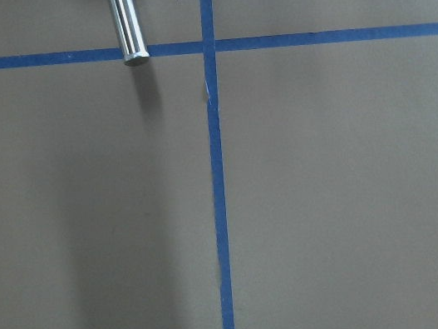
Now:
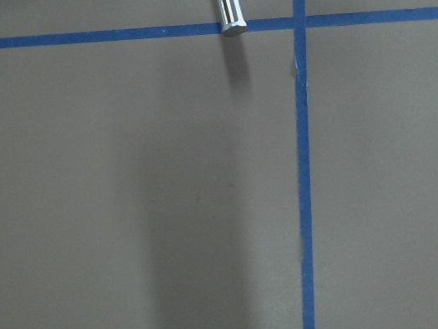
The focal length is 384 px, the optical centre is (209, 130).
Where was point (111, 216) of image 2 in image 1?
[22, 253]
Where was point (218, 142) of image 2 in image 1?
[132, 171]
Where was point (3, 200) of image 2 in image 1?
out of view
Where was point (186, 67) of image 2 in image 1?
[95, 94]
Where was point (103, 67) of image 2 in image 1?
[5, 96]
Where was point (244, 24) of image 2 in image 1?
[147, 54]
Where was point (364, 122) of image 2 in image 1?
[275, 145]
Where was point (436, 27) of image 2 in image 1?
[339, 50]
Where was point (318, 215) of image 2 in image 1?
[235, 238]
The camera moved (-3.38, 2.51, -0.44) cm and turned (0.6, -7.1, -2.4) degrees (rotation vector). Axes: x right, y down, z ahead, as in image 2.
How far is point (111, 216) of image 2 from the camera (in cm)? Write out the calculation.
In image 1: (22, 253)
Lens distortion: small
Corrected for the turn = (22, 253) rotated by (-0.6, 7.1, 2.4) degrees = (73, 244)
Disparity in x = 73 - 111 = -38 px
Pixels from centre = 73 - 209 = -136 px
Depth = (focal length · move right - pixels from centre · move ahead) / disparity = (384 · (-3.38) - (-136) · (-0.44)) / (-38) = (-1297.92 - 59.84) / (-38) = -1357.76 / (-38) = 35.7 cm
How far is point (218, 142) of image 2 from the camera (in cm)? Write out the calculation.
In image 1: (132, 171)
Lens distortion: small
Corrected for the turn = (132, 171) rotated by (-0.6, 7.1, 2.4) degrees = (179, 172)
Disparity in x = 179 - 218 = -39 px
Pixels from centre = 179 - 209 = -30 px
Depth = (focal length · move right - pixels from centre · move ahead) / disparity = (384 · (-3.38) - (-30) · (-0.44)) / (-39) = (-1297.92 - 13.2) / (-39) = -1311.12 / (-39) = 33.6 cm
